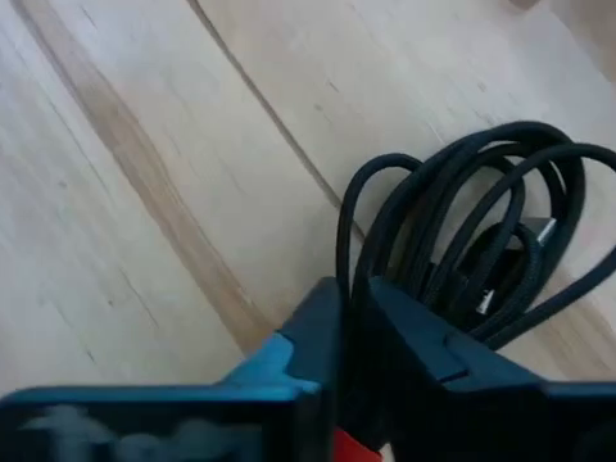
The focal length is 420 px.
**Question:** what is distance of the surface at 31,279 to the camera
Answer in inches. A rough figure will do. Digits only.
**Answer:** 5

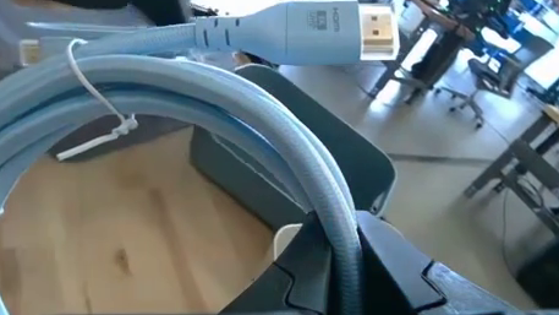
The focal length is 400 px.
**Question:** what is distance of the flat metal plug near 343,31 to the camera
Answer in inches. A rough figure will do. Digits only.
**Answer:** 4

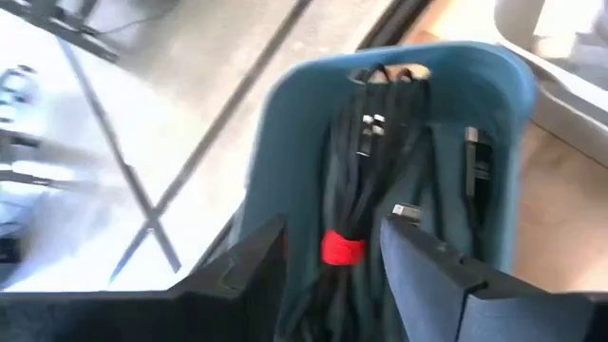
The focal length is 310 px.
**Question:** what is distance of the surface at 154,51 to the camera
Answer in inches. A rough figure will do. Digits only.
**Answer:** 88

